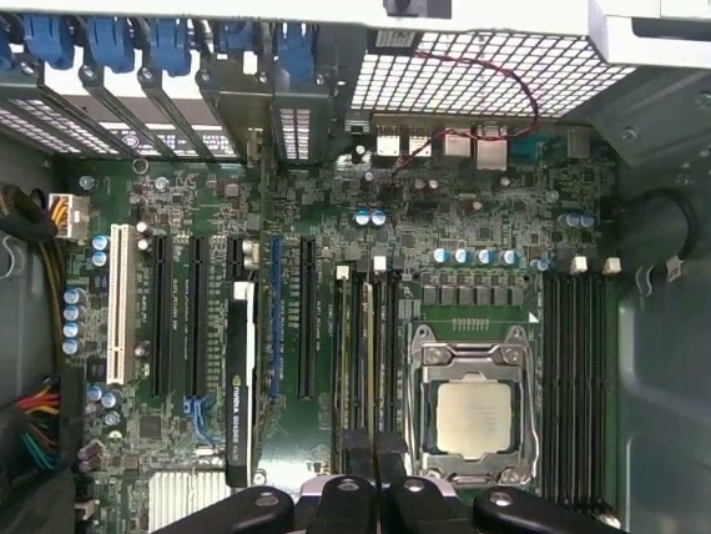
### What is the distance between the camera and the surface at (316, 338)?
28.2 centimetres

### Which has the larger depth value, the processor socket at (473, 417) or the surface at (413, 99)?
the processor socket at (473, 417)

### Which one is deeper in the image, the surface at (136, 137) or the ram at (367, 356)?
the ram at (367, 356)

### How far does the surface at (530, 472) lie from the point of view of this shot?
28.9 centimetres

### Which object has the greater depth, the surface at (646, 10) or the surface at (601, 327)?
the surface at (601, 327)

### Checking: how far is the surface at (21, 110) from my camera right now?
19.2 centimetres

### Quick check: how far is the ram at (367, 356) from the processor socket at (473, 417)?
7.0 centimetres

